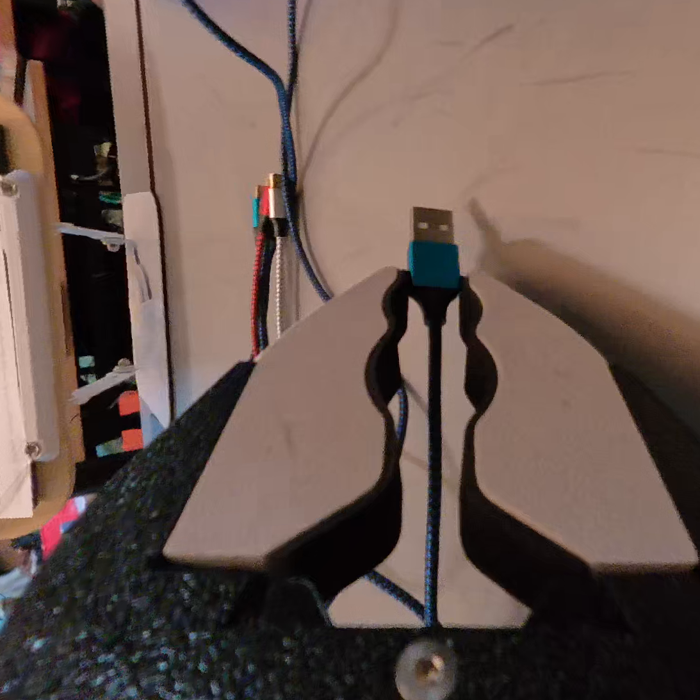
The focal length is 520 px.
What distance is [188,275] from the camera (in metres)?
0.427

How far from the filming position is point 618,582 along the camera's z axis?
5.8cm

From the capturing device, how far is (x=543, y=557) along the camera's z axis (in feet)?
0.211

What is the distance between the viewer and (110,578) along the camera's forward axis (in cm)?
6.8

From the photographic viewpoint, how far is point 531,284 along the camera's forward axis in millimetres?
131

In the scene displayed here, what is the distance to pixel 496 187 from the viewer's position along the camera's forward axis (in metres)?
0.137

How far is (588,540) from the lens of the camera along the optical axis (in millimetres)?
62

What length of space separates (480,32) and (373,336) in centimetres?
9.8

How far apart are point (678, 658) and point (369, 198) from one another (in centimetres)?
17.1

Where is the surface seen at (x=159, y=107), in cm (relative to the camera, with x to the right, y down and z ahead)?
(-15.0, -20.4, 44.5)

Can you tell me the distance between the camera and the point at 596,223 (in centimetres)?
11.1

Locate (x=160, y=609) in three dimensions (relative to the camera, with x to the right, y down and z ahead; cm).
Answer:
(-2.0, 2.8, 6.4)

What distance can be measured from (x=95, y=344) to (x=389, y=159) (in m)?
1.741

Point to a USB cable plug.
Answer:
(433, 244)
